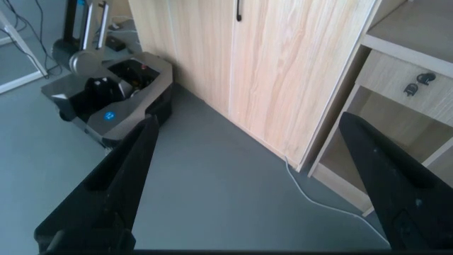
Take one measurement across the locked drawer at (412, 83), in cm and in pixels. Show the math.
True size: about 10.1 cm
Edge pixels: (403, 105), (420, 67)
Size in the image = sqrt((420 - 403)^2 + (105 - 67)^2) = 42 px
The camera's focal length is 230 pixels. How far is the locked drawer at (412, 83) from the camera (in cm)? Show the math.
Distance from the camera = focal length * true size / size in the image = 230 * 10.1 / 42 = 55.3 cm
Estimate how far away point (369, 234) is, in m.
0.91
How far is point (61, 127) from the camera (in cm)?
118.0
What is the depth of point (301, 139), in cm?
91.1
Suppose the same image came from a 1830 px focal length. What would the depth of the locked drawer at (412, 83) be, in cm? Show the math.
Distance from the camera = focal length * true size / size in the image = 1830 * 10.1 / 42 = 440.1 cm
